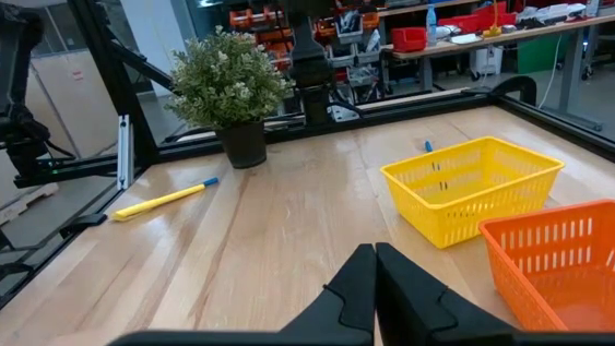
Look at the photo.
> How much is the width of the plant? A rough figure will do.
The span of the plant from edge to edge is 169 mm.
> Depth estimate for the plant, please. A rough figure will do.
The plant is at a depth of 524 mm.
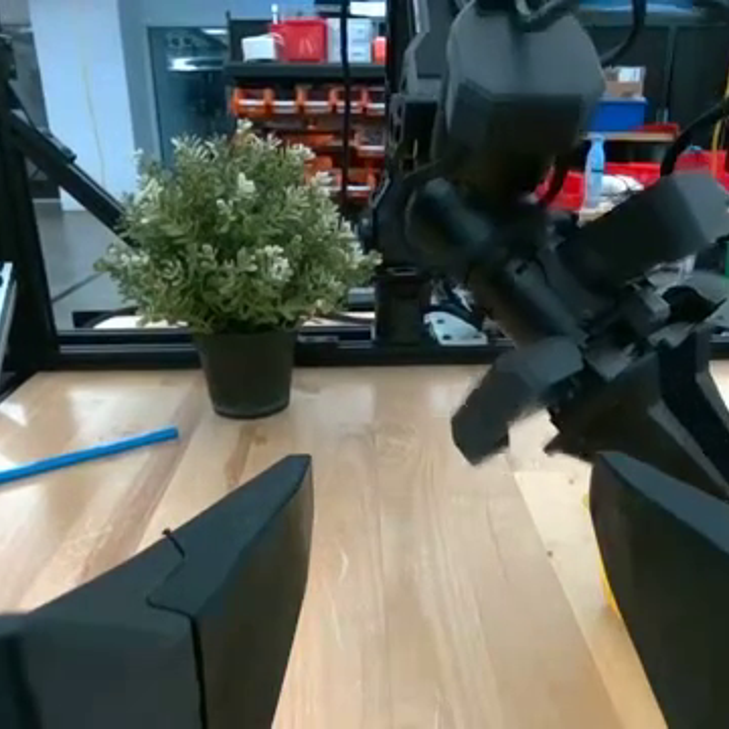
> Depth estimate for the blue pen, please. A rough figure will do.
The blue pen is at a depth of 500 mm.
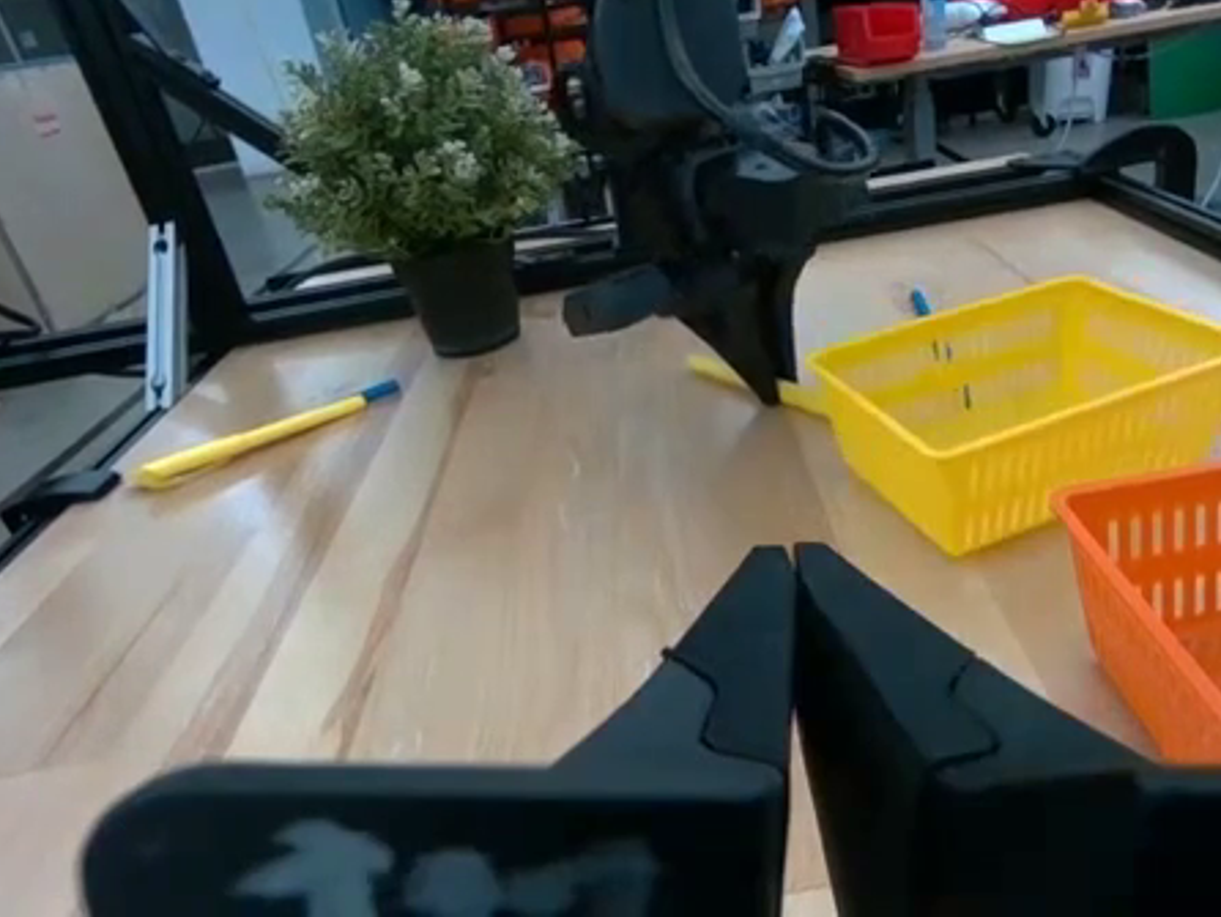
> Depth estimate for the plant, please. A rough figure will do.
The plant is at a depth of 529 mm.
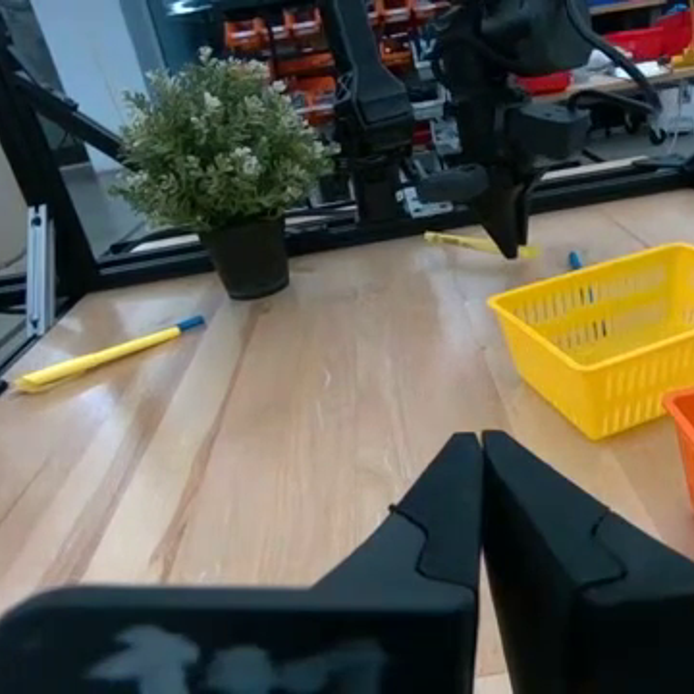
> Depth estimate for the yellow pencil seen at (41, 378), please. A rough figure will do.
The yellow pencil seen at (41, 378) is at a depth of 506 mm.
